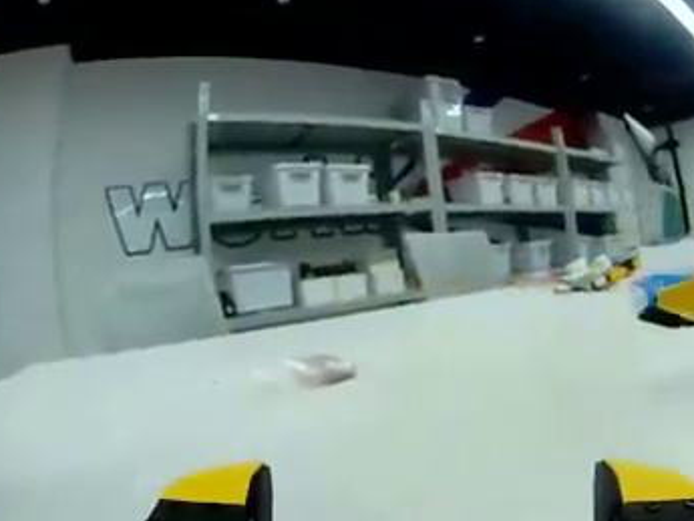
Input: Checking: how far is pixel (431, 89) from my camera right now? Give it in cm.
Output: 295cm.
Input: Find a white table. Give the pixel, then the depth in cm. Not visible? Then just say 'NOT_FOUND'.
Output: (443, 401), 39cm
